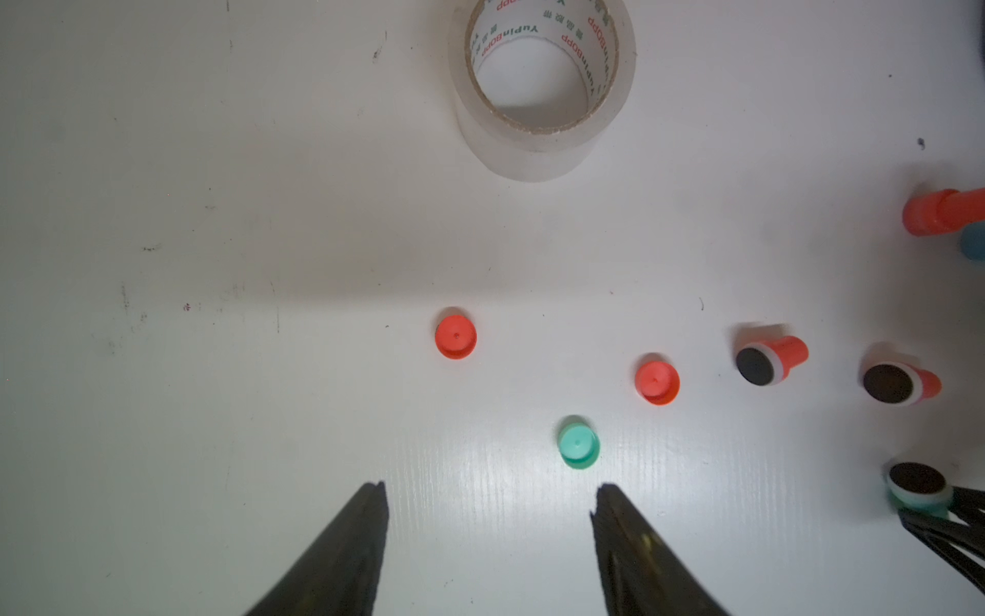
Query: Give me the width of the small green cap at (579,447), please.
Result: Roughly 0.026 m
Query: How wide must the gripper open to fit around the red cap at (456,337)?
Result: Roughly 0.027 m
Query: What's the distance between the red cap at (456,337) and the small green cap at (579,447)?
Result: Roughly 0.105 m
